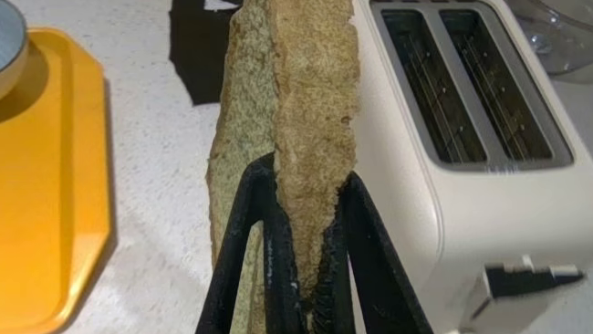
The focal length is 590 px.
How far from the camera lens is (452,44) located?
1.323 ft

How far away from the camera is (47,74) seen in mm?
528

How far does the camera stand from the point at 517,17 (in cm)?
62.9

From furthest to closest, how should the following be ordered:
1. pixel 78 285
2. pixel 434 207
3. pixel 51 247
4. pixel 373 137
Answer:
pixel 51 247 > pixel 78 285 > pixel 373 137 > pixel 434 207

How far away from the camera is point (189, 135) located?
0.523 meters

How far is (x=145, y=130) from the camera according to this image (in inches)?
20.27

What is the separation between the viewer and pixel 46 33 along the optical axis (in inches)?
21.31

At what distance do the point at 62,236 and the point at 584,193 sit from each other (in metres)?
0.353

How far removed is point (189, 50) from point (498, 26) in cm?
29.4

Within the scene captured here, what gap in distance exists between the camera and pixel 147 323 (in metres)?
0.411

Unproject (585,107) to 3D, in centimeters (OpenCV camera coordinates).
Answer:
(30.2, -6.2, 65.2)

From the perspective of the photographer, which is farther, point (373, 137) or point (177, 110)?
point (177, 110)

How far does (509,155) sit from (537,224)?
73mm

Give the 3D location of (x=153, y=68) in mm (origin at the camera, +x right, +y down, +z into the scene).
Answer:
(-139, -94, 561)

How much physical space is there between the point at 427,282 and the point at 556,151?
0.365ft

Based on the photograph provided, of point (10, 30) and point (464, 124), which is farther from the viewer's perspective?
point (10, 30)

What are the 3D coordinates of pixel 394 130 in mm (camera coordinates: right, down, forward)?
(55, -20, 342)

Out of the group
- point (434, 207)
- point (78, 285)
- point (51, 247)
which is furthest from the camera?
point (51, 247)

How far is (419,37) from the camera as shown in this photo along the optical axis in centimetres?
41.8

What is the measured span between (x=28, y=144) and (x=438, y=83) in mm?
331

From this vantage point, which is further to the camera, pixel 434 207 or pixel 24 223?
pixel 24 223

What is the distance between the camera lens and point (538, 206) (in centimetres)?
32.7

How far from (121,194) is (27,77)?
155mm
